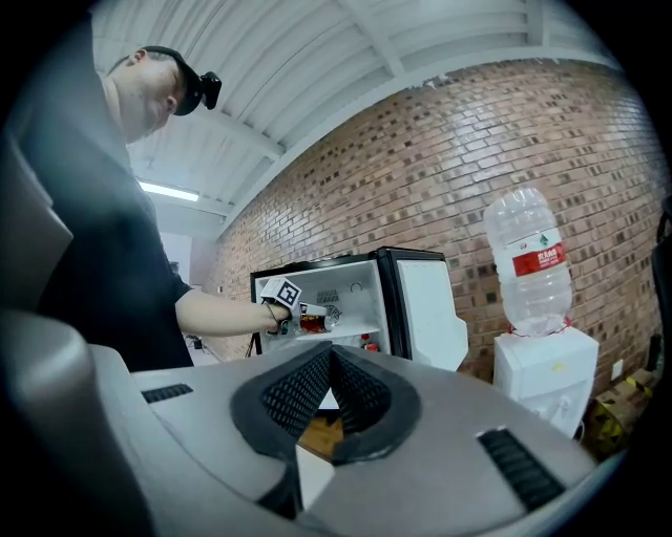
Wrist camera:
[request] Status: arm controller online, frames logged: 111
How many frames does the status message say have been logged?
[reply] The status message says 111 frames have been logged.
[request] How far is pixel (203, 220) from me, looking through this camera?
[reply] Around 257.2 cm.
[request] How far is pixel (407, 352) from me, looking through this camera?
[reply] Maybe 34.6 cm.
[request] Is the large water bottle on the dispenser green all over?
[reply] No, the large bottle is clear with a red and white label.
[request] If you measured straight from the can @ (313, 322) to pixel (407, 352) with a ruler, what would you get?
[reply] Straight line: 30.4 cm.
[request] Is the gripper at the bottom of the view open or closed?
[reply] The gripper is open, with a gap between its fingers.
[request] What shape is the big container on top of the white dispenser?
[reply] Roughly cylindrical
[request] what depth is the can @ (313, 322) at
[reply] I'd say 50.8 cm.
